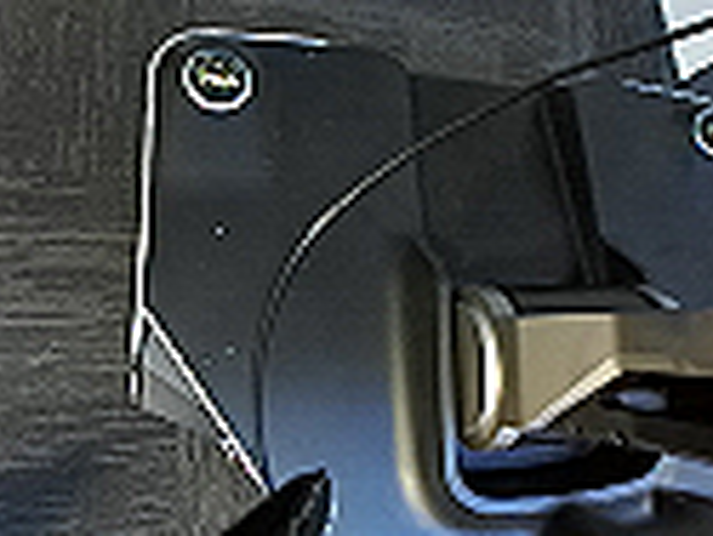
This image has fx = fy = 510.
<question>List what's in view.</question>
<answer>Dark panel, round fittings, thin curved line, tan part, grey streaky surface</answer>
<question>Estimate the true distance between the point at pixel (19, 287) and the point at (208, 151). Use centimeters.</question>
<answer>36.3 cm.</answer>
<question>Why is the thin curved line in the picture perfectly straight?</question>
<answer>It isn't straight; it curves.</answer>
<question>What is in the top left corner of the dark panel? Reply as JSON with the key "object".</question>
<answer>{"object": "round light-rimmed fitting"}</answer>
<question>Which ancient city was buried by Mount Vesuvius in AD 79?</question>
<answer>Pompeii was buried when Mount Vesuvius erupted in AD 79.</answer>
